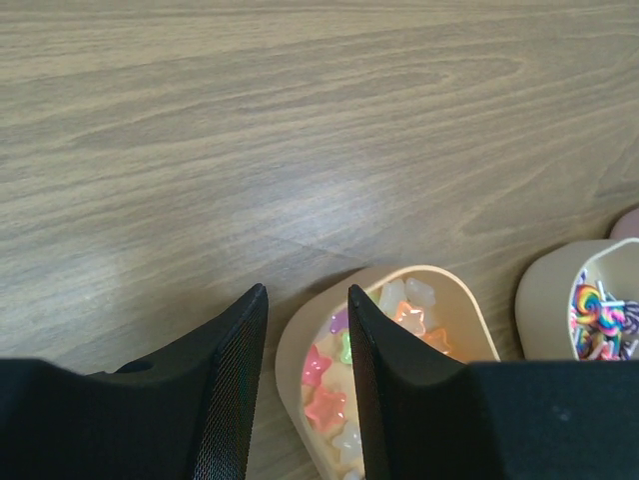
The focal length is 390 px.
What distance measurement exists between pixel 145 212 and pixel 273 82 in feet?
0.299

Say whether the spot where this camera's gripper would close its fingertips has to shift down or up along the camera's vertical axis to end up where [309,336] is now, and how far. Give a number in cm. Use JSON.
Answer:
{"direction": "down", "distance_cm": 2.4}

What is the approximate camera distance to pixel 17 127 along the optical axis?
158 mm

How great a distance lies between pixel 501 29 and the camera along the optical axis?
0.861ft

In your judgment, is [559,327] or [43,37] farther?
[559,327]

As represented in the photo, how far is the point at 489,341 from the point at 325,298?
0.316ft

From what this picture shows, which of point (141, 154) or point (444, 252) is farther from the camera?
point (444, 252)

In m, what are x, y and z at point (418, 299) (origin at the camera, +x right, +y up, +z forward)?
(0.055, -0.031, 0.221)

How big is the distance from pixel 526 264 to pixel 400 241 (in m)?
0.104

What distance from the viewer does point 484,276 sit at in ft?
0.827

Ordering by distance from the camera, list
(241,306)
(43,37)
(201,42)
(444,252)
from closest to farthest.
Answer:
(241,306)
(43,37)
(201,42)
(444,252)

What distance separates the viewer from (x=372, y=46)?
22.3 cm

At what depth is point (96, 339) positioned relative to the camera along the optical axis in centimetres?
16.7

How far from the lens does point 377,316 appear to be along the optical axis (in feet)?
0.356

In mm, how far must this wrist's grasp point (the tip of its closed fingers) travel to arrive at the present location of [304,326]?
43

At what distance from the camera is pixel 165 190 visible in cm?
17.9

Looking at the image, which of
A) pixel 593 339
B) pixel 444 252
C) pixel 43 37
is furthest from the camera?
pixel 593 339

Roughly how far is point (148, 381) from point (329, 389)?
0.158 meters

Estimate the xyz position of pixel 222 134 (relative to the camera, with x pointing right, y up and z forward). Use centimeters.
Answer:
(-4.9, 5.4, 19.0)

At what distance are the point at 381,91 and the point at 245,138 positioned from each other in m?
0.087

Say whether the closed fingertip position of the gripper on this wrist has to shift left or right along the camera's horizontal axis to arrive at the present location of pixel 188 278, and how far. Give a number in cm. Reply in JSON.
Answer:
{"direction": "left", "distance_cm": 5.6}

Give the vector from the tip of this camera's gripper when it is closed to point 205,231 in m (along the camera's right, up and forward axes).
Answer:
(-0.049, 0.025, 0.037)

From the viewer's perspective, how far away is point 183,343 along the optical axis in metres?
0.090

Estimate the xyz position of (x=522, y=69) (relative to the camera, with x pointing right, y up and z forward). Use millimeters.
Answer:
(140, 122, 269)

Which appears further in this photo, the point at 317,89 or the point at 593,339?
the point at 593,339

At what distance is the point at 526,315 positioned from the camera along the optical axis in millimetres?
244

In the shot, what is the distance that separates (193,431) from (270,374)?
0.134 meters
